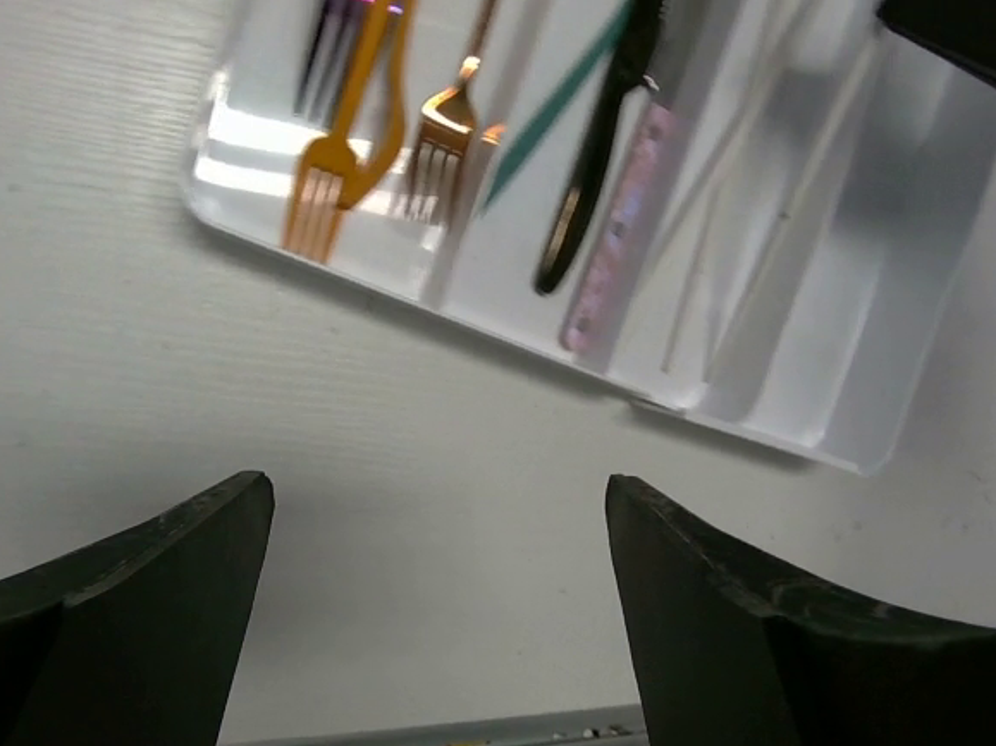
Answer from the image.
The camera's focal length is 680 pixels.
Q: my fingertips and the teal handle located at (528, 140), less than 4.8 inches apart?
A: no
